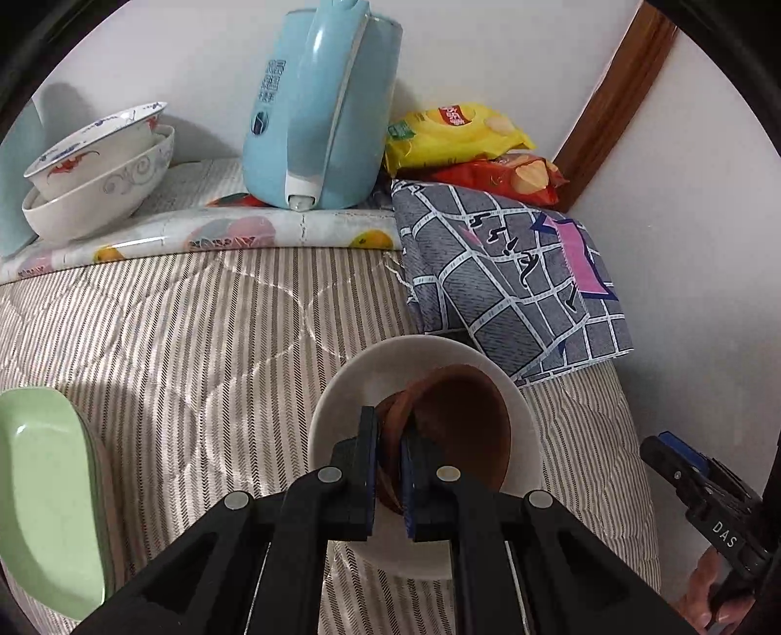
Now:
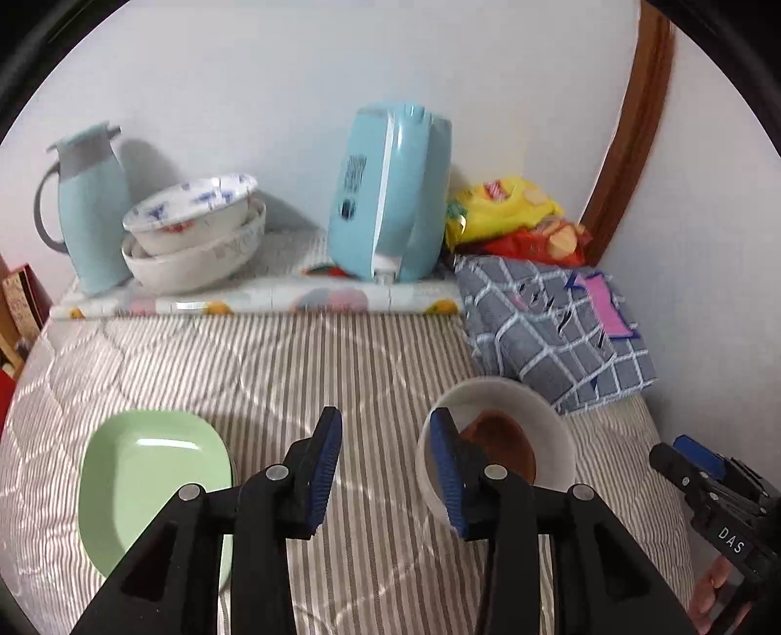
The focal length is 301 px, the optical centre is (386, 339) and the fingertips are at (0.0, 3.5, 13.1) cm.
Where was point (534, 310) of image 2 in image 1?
[491, 251]
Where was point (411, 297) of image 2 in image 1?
[331, 225]
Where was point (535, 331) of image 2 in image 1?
[492, 275]
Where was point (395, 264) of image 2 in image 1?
[314, 185]
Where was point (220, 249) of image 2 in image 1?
[109, 180]
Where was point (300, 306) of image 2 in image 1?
[194, 241]
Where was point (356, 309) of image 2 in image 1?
[261, 242]
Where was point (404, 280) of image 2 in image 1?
[326, 206]
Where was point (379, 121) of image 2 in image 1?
[305, 19]
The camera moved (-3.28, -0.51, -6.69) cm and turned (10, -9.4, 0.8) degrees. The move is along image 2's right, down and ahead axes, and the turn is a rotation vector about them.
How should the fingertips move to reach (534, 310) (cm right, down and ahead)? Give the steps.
In image 1: (491, 251)
Lens distortion: too large to triangulate
Depth by eye: about 29.5 cm
Right of the camera: about 15.9 cm
Down from the camera: about -3.1 cm
Offset = (right, down, depth) - fingertips = (15.9, -3.1, 29.5) - (0.0, 3.5, 13.1) = (15.9, -6.6, 16.4) cm
Between the fingers? no
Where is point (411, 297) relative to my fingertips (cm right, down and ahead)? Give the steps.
In image 1: (331, 225)
Lens distortion: too large to triangulate
Depth by eye: about 31.3 cm
Right of the camera = (x - centre x) * depth / focal length = (411 - 386) * 31.3 / 301 = 2.6 cm
Down from the camera = (y - centre y) * depth / focal length = (297 - 339) * 31.3 / 301 = -4.4 cm
Offset = (right, down, depth) - fingertips = (2.6, -4.4, 31.3) - (0.0, 3.5, 13.1) = (2.6, -7.9, 18.2) cm
Between the fingers? no
